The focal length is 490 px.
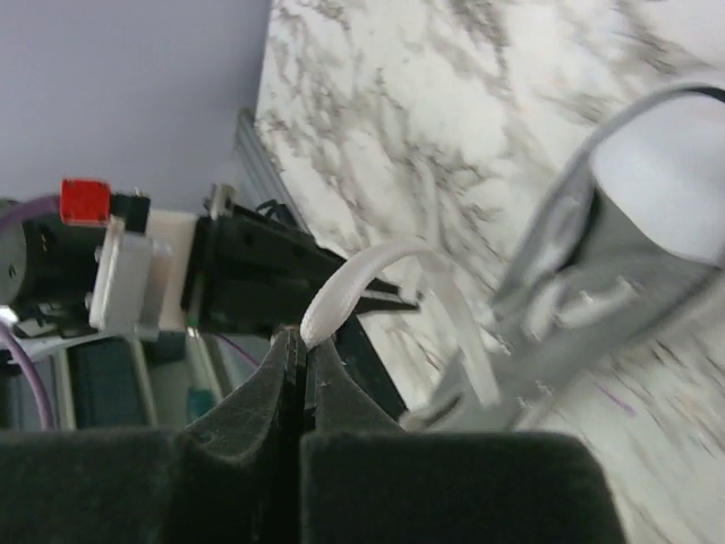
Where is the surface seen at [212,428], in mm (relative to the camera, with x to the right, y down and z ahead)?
(-23, 24, 73)

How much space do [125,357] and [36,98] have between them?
1.92 m

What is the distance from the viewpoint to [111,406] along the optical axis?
80.98 inches

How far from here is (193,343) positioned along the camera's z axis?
2.44m

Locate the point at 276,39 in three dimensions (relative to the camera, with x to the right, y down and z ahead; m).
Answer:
(-0.102, -0.275, 0.575)

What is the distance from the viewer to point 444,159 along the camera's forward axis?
0.36 metres

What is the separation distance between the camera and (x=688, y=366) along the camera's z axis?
238mm

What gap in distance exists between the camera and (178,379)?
2.45 meters

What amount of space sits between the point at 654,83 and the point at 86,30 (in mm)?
589

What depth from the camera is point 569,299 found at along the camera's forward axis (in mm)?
224

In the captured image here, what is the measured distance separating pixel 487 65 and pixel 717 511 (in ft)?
0.87

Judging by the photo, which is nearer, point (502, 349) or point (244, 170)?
point (502, 349)

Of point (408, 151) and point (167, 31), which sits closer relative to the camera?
point (408, 151)

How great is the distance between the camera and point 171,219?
23.4cm

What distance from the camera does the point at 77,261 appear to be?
24.5 centimetres

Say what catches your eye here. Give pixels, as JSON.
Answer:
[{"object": "white lace strand", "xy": [334, 289]}]

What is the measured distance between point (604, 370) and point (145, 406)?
86.08 inches

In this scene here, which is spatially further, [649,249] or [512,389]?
[512,389]
